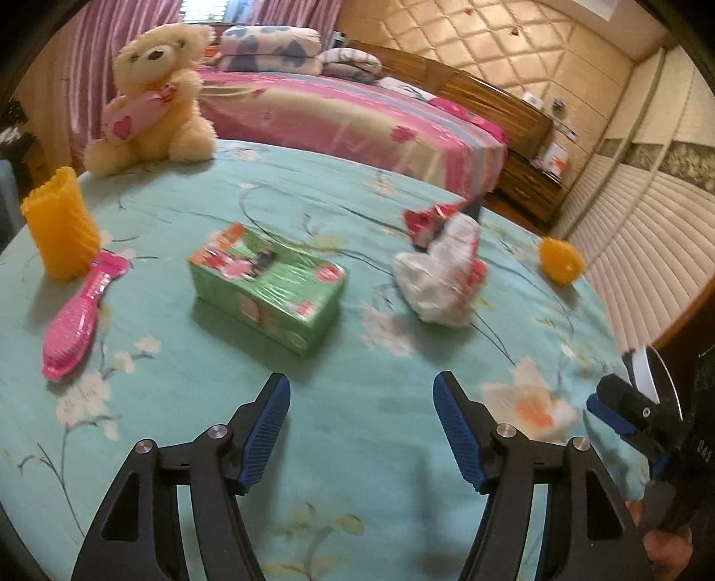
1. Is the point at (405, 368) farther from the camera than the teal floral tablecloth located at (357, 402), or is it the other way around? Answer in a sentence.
Ranking the point at (405, 368) and the teal floral tablecloth located at (357, 402) by depth, the farther comes out as the point at (405, 368).
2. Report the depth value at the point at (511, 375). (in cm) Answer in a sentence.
The image puts the point at (511, 375) at a depth of 20 cm.
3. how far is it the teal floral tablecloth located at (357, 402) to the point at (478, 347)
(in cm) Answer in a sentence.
Measured point to point, the teal floral tablecloth located at (357, 402) and the point at (478, 347) are 11 cm apart.
